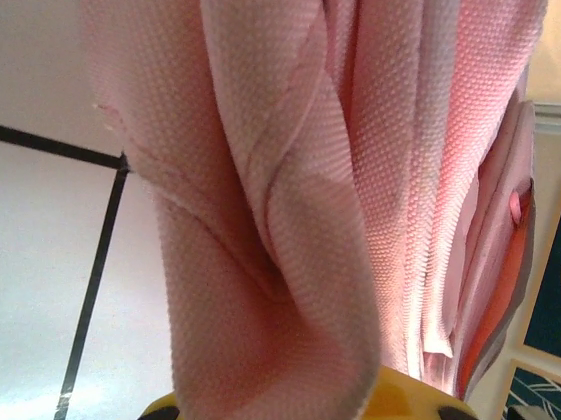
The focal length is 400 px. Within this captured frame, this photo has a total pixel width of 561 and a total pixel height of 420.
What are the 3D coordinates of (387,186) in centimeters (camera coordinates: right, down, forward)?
(1.9, -0.4, 6.9)

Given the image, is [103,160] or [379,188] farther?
[103,160]

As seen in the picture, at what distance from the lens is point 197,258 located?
59mm

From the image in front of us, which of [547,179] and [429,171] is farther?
[547,179]

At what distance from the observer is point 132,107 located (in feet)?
0.181

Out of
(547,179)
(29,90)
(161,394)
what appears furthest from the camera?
(547,179)

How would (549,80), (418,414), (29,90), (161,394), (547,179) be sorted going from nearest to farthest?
(418,414)
(29,90)
(161,394)
(549,80)
(547,179)

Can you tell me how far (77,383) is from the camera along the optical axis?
13.4 cm

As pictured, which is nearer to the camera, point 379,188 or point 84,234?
point 379,188

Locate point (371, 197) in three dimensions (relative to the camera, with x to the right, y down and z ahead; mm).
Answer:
(16, -2, 70)

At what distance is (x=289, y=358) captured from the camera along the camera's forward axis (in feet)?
0.200

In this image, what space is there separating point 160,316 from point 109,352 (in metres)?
0.022

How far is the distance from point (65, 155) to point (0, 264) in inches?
1.35

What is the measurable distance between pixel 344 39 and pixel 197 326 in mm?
50

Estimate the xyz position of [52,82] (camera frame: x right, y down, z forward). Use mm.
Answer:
(-61, -34, 109)

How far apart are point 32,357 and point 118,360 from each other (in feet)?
0.103

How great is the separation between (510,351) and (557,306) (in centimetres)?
11.5

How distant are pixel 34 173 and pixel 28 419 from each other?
0.077m

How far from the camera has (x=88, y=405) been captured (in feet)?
0.455

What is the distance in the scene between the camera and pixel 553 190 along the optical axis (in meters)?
0.696

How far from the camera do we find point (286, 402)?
5.7cm

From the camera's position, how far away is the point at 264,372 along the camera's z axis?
0.200 ft

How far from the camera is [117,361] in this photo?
145mm
